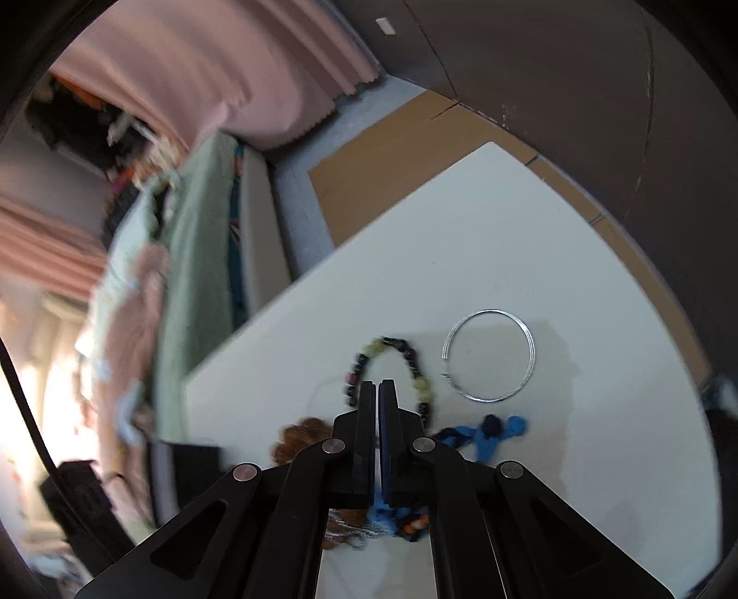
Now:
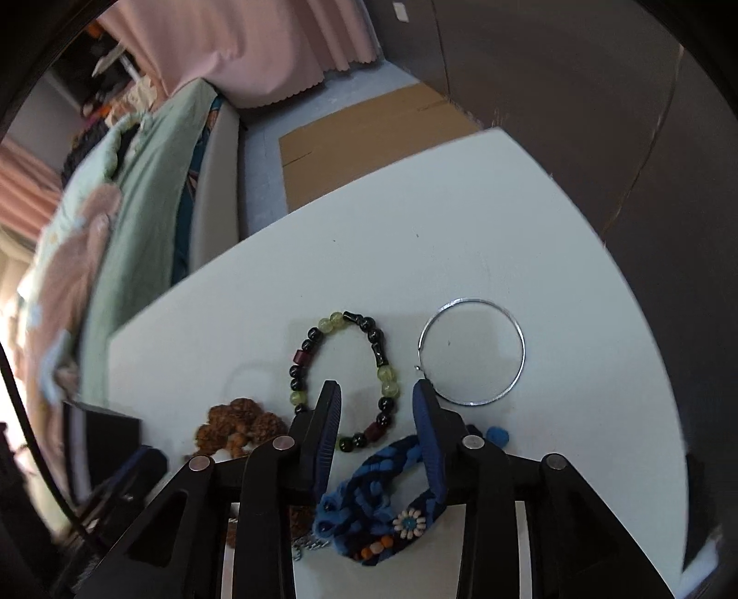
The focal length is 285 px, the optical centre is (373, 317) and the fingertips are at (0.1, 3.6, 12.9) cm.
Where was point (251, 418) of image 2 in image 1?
[316, 432]
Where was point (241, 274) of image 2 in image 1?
[297, 314]
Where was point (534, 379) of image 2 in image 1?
[548, 374]
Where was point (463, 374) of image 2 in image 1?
[484, 376]
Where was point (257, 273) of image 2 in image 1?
[310, 312]
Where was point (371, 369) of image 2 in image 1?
[409, 381]
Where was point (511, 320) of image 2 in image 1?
[521, 325]
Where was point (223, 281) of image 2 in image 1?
[282, 322]
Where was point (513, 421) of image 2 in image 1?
[530, 411]
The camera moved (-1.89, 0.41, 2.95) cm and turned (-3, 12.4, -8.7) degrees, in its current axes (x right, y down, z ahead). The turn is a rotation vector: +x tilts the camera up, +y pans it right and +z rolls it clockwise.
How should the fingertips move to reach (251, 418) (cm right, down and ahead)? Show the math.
Match in image 1: (316, 432)
Lens distortion: too large to triangulate
Estimated depth ~ 13.4 cm
Right of the camera ~ -6.5 cm
Down from the camera ~ 5.3 cm
Offset = (right, down, depth) - fingertips = (-6.5, 5.3, 13.4) - (0.1, 3.6, 12.9) = (-6.6, 1.7, 0.5) cm
Would the fingertips close on that exact spot? no
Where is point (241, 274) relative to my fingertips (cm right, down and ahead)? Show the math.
Match in image 1: (297, 314)
Lens distortion: too large to triangulate
Estimated depth ~ 18.3 cm
Right of the camera ~ -9.2 cm
Down from the camera ~ -3.0 cm
Offset = (right, down, depth) - fingertips = (-9.2, -3.0, 18.3) - (0.1, 3.6, 12.9) = (-9.3, -6.6, 5.4) cm
Would the fingertips close on that exact spot? no
